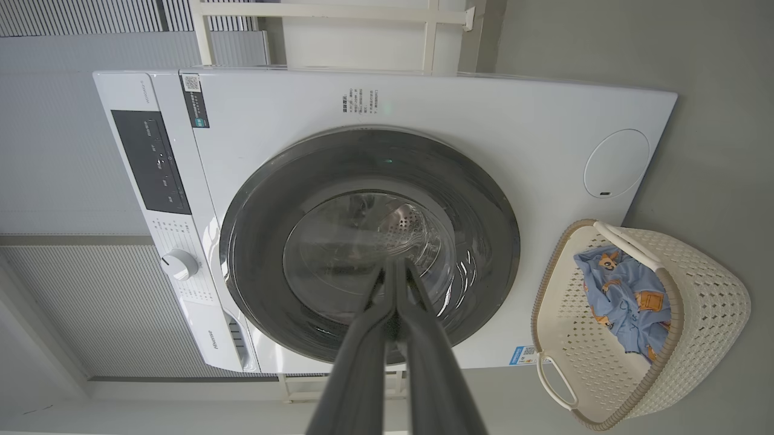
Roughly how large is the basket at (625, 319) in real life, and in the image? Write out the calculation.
Actual size ≈ 29.3 cm
Opposite edges: (564, 407), (681, 242)
Size in the image = √((681 - 564)² + (407 - 242)²) = 202 px
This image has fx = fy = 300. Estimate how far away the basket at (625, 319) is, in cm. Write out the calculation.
Depth = focal length · actual size / size in the image = 300 · 29.3 / 202 = 43.5 cm
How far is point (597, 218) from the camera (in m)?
0.48
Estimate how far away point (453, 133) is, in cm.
39.9
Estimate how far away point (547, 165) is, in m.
0.43
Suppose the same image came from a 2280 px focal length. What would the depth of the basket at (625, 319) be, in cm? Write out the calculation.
Depth = focal length · actual size / size in the image = 2280 · 29.3 / 202 = 330.7 cm
